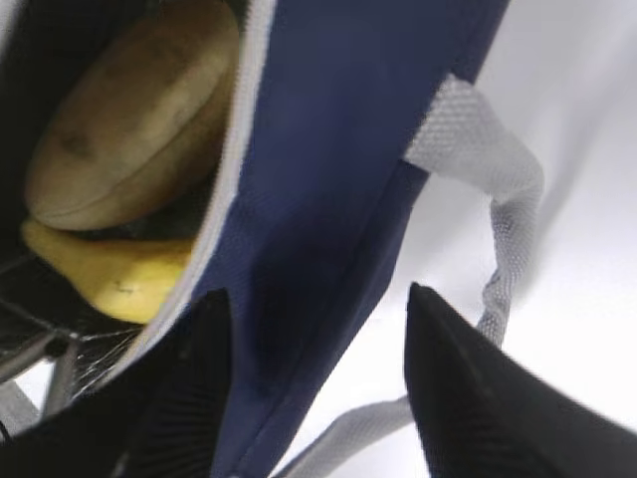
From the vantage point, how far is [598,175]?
0.237 m

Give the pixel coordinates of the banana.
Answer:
(120,280)

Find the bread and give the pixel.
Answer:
(134, 114)

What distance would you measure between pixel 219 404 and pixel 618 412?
0.215 m

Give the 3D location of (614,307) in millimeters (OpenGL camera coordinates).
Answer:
(140, -41, -235)

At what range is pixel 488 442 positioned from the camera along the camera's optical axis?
0.069 meters

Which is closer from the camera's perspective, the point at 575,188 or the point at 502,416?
the point at 502,416

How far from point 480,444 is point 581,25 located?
0.234 metres

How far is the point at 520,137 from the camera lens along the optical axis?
252 mm

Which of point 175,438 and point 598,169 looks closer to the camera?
point 175,438

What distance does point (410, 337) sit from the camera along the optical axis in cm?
11.3

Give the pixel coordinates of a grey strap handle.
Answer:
(503, 199)

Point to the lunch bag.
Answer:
(338,190)

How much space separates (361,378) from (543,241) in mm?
130

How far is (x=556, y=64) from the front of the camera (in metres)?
0.244

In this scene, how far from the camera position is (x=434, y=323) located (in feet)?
0.321

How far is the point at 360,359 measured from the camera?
0.960 feet

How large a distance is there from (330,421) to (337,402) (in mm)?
13

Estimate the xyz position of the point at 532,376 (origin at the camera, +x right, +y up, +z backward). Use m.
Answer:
(0.034, -0.025, -0.079)

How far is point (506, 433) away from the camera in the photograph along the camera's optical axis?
0.065m

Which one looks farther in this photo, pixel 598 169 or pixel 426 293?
pixel 598 169
